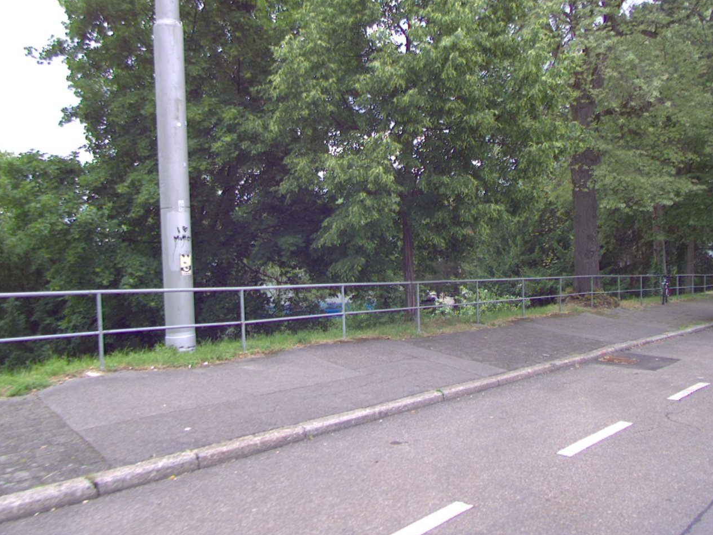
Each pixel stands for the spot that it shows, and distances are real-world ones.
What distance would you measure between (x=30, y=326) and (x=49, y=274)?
5527 mm

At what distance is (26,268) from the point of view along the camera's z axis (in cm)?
1591

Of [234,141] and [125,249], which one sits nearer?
[234,141]

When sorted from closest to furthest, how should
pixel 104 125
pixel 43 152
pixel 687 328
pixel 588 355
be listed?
pixel 588 355
pixel 43 152
pixel 104 125
pixel 687 328

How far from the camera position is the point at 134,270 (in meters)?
11.3

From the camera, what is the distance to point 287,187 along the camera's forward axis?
33.1ft

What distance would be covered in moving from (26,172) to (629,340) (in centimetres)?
1261

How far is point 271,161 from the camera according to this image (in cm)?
1360

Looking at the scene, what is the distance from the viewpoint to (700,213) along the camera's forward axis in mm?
22657

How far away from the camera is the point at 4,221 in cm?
1450

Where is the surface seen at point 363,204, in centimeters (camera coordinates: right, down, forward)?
(10, -101, 929)

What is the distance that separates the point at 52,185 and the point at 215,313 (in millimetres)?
4685

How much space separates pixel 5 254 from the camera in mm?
15587

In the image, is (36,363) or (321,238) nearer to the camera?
(321,238)

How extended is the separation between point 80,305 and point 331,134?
6838 millimetres

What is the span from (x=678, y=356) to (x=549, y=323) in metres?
2.87

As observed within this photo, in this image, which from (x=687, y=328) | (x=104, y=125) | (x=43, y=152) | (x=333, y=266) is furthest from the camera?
(x=687, y=328)

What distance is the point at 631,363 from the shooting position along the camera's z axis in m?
9.31

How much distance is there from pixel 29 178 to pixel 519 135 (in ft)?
33.3

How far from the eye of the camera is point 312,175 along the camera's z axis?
32.1 feet

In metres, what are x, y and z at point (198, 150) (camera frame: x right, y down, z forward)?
(-3.18, -2.26, 10.97)

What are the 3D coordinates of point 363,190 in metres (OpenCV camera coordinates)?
(0.10, -1.42, 10.89)
